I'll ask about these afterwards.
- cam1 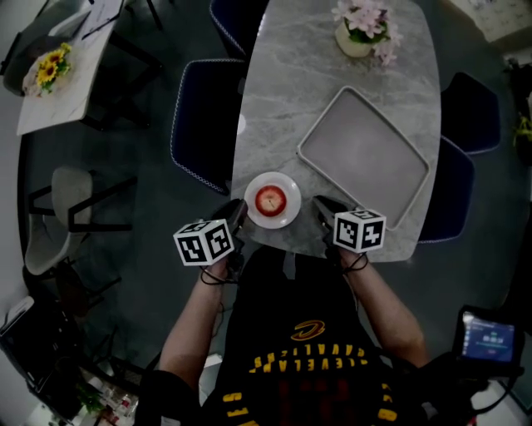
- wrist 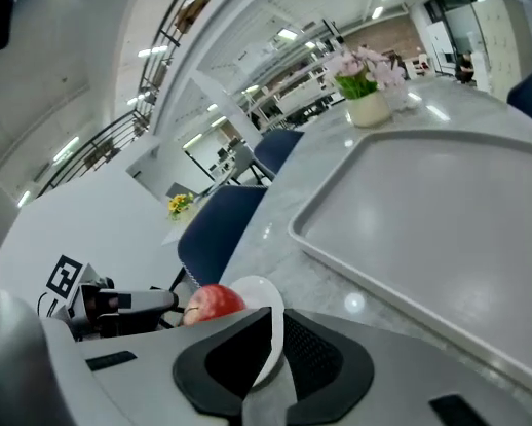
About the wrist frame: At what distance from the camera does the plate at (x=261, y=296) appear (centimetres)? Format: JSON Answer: {"value_cm": 20.1}
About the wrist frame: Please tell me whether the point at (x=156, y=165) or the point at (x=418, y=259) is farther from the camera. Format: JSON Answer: {"value": "point at (x=156, y=165)"}
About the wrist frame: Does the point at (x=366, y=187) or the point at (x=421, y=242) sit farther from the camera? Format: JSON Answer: {"value": "point at (x=366, y=187)"}
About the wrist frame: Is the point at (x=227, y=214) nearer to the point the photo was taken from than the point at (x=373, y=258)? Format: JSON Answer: {"value": false}
